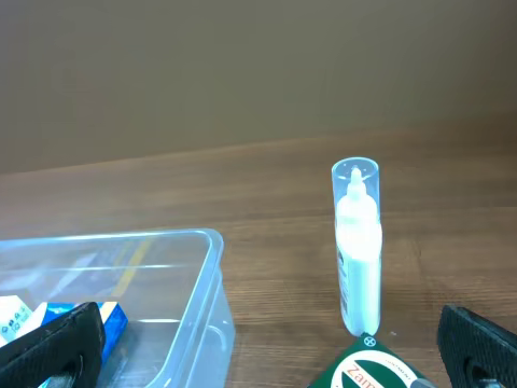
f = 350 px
Q: Between the bottle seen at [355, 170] and the container seen at [148, 269], which sits closer to the tool tip? Reply in plain English.
A: The bottle is the closer one.
